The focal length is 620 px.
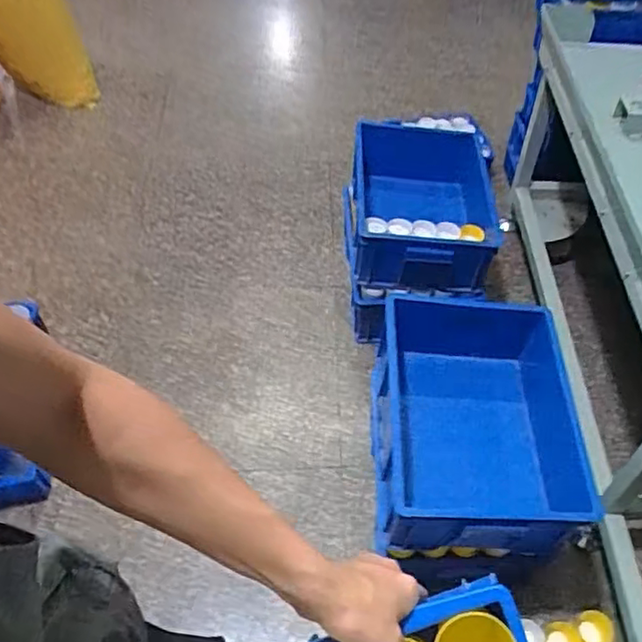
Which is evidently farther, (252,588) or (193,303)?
(193,303)

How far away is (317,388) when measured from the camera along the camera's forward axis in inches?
60.93

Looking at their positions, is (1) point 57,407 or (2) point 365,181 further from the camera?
(2) point 365,181

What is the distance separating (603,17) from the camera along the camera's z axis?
1.51 metres

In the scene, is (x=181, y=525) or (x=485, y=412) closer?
(x=181, y=525)

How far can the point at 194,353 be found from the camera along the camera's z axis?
165.6 centimetres

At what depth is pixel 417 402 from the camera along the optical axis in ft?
4.05

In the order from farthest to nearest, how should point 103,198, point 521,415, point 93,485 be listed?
point 103,198
point 521,415
point 93,485

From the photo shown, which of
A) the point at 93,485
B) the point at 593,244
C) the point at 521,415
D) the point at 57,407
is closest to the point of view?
the point at 57,407

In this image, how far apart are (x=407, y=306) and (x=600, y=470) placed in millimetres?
670

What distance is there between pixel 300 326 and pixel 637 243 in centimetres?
87.7

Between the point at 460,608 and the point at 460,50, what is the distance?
8.701 ft

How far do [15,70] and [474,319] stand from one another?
179.7 cm

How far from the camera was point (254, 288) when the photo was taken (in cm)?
180.0

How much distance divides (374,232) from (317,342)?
320 mm

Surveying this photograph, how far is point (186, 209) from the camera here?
2024mm

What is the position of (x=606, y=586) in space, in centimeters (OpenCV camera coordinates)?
(60.0, 55.8, 120.4)

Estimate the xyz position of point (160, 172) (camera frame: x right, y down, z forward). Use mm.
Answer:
(-499, -460, 2081)

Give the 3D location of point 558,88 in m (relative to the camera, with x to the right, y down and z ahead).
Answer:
(0.653, -0.636, 1.712)

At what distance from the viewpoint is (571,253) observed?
1721 millimetres

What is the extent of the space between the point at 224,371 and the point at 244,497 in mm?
1220

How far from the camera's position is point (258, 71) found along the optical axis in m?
2.33

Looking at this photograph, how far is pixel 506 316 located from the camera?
4.013 feet
